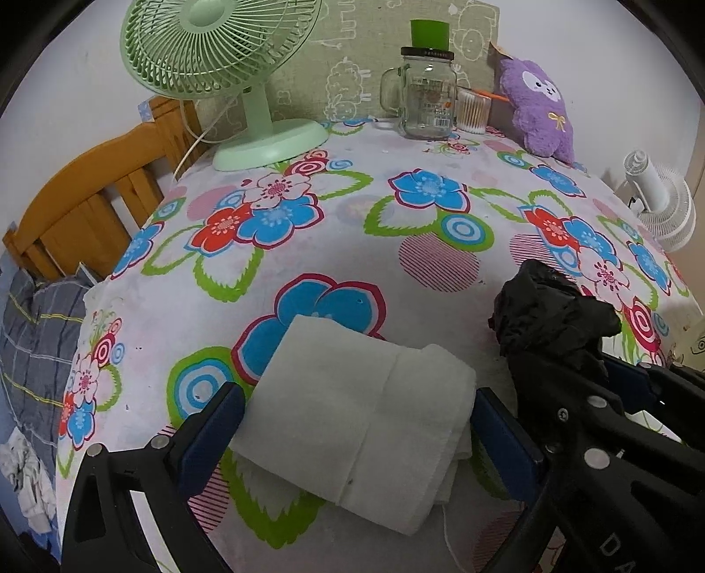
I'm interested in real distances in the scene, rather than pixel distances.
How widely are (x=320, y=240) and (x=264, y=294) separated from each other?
0.06 metres

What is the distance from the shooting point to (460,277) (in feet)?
0.53

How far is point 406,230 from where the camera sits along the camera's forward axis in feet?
0.63

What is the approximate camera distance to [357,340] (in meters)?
0.11

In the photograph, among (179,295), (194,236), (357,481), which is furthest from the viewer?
(194,236)

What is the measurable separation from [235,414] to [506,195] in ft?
0.94

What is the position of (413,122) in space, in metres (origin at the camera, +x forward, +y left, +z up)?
(0.303, -0.080, 0.253)

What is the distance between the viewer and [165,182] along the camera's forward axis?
0.42 metres

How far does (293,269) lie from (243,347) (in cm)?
6.2

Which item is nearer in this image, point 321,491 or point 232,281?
point 321,491

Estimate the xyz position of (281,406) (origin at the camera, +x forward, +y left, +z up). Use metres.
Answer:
(0.100, 0.029, -0.039)

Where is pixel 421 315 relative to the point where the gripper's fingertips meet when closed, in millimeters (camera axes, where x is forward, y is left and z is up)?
(16, -36, 30)

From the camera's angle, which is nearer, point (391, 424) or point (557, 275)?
point (391, 424)

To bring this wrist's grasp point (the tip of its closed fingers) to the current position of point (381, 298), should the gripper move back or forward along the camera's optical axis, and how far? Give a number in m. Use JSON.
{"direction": "forward", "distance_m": 0.024}

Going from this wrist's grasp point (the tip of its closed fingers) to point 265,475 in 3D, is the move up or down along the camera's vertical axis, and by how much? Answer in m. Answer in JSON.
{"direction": "down", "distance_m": 0.039}

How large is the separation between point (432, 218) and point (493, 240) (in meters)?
0.05

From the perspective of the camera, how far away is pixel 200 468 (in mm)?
65

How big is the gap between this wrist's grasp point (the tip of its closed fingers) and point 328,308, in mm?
43

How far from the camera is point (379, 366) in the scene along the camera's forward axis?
0.338 ft

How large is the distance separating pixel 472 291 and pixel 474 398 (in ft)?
0.26

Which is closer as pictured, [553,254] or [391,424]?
[391,424]

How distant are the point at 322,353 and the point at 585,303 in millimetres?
113

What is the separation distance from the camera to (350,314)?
14.9 centimetres

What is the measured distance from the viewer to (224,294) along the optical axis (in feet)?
0.54

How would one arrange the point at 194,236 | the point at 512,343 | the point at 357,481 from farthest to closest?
the point at 194,236, the point at 512,343, the point at 357,481

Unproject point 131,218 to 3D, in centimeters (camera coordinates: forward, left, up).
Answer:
(45.0, 52.9, 21.1)

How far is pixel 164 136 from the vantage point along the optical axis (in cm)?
32.1
